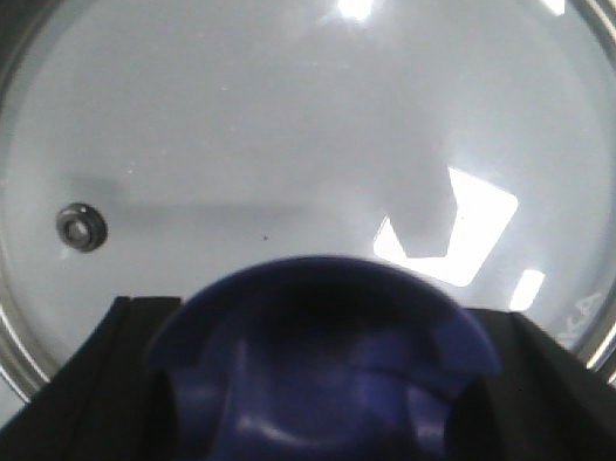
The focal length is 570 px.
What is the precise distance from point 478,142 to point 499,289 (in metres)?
0.044

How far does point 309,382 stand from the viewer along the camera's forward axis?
103 mm

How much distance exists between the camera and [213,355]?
0.097 metres

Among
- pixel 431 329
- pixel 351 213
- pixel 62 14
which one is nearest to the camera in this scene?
pixel 431 329

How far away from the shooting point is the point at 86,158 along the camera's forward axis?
13.9cm

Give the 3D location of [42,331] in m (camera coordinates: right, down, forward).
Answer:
(-0.072, 0.028, 0.160)

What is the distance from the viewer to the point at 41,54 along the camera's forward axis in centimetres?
12.8

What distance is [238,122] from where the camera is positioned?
0.445 ft

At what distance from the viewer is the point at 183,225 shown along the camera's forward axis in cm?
14.7

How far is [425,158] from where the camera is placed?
14.0 cm

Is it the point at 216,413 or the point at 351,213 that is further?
the point at 351,213

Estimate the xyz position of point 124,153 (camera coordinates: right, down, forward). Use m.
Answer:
(-0.044, -0.018, 0.138)

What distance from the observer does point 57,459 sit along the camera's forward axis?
0.234 feet

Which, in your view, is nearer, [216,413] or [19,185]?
[216,413]

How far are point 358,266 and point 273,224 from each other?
0.065 metres

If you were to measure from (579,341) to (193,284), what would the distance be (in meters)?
0.110

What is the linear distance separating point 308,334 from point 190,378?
0.021 meters

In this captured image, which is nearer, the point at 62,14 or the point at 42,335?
the point at 62,14

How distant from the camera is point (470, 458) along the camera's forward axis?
90mm

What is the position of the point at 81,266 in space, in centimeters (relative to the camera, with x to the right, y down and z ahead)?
(-5.9, 0.9, 15.2)

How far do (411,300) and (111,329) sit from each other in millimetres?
49

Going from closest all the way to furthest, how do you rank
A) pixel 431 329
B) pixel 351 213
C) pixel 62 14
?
pixel 431 329, pixel 62 14, pixel 351 213

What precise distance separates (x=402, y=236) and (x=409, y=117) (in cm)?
3.2
